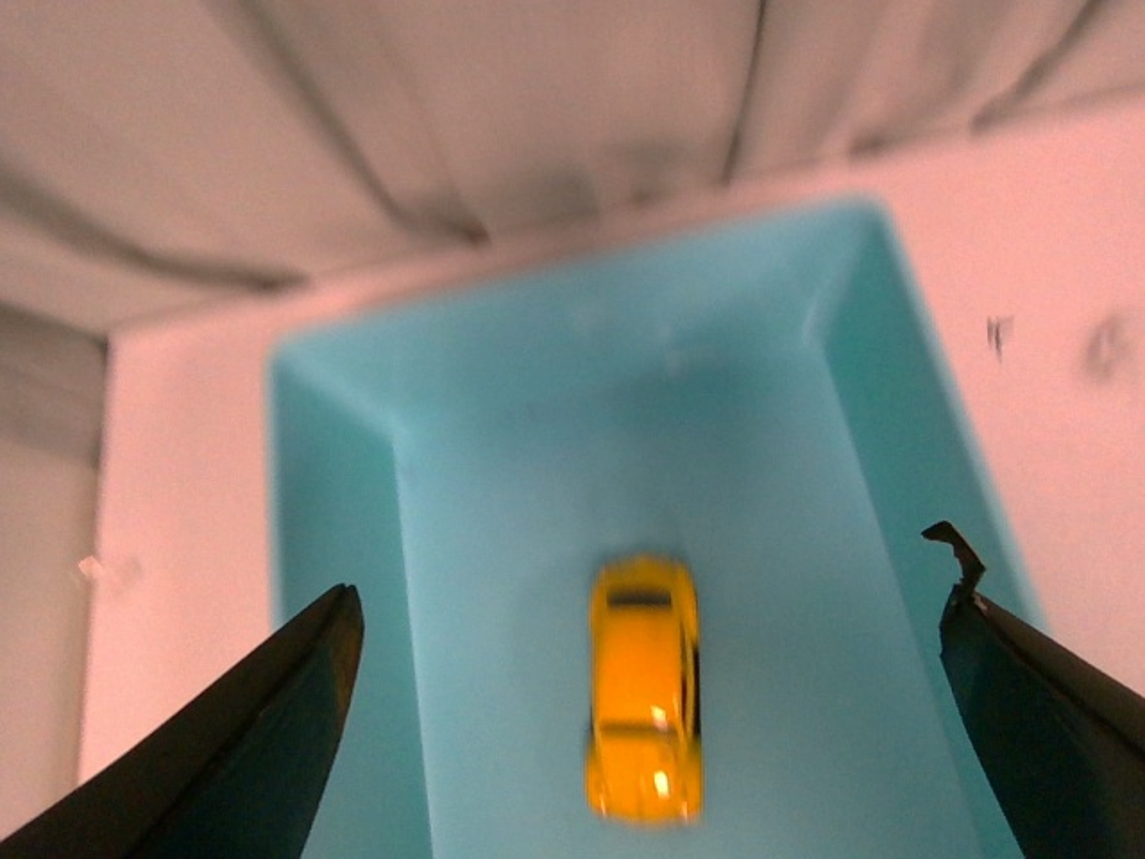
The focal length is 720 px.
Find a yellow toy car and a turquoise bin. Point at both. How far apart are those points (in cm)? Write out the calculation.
Yellow toy car: pixel (641, 761), depth: about 26.9 cm
Turquoise bin: pixel (725, 398), depth: about 35.5 cm
Difference across the image: about 15.1 cm
Depth difference = 35.5 - 26.9 = 8.6 cm
Total distance = sqrt(difference across the image^2 + depth difference^2) = sqrt(15.1^2 + 8.6^2) = 17.4 cm
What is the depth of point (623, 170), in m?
0.33
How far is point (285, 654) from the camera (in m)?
0.08
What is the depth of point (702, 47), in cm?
26.0
